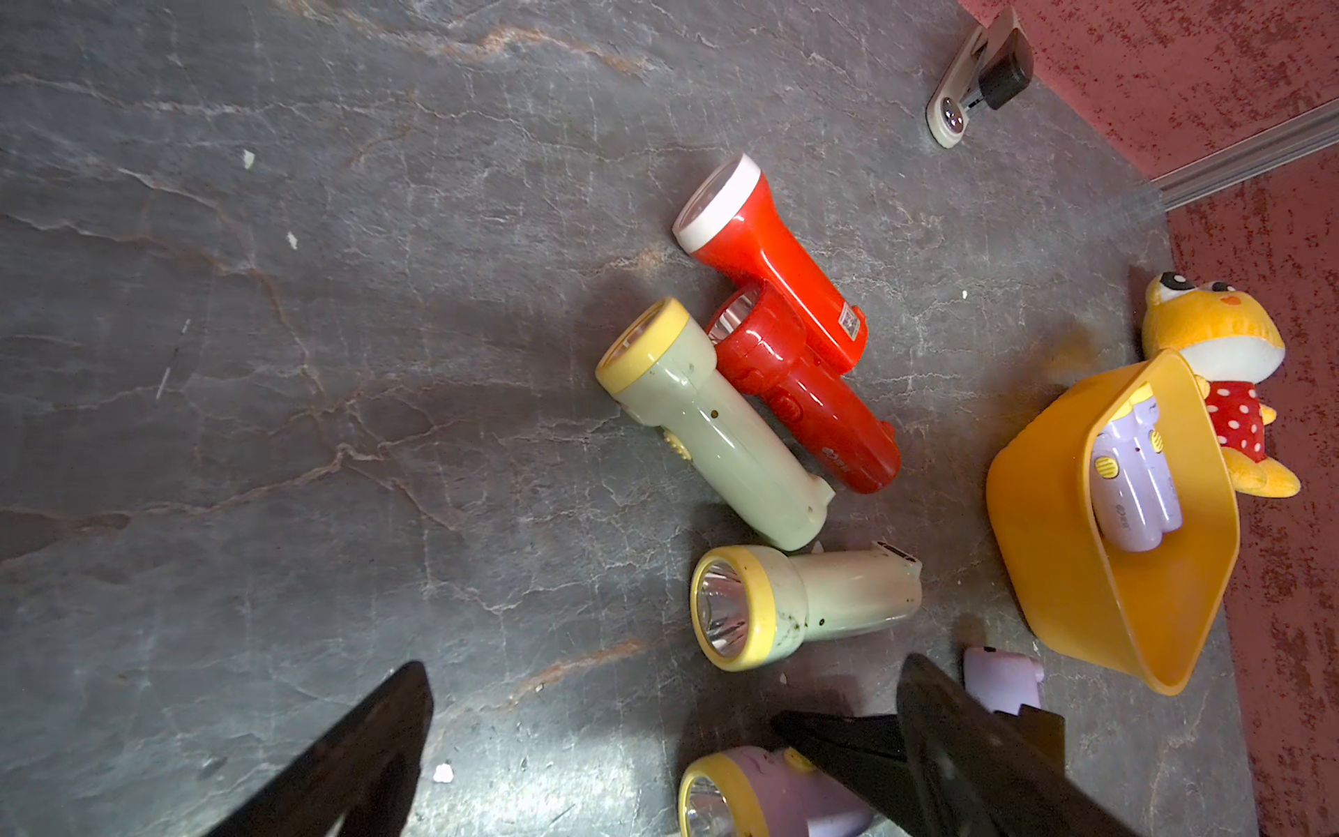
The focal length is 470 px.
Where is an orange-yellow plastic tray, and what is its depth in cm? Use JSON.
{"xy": [1118, 608], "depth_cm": 26.8}
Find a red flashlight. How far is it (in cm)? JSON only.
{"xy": [774, 367], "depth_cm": 21.2}
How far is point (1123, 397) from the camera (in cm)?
31.4
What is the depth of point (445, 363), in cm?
18.3
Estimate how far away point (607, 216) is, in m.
0.227
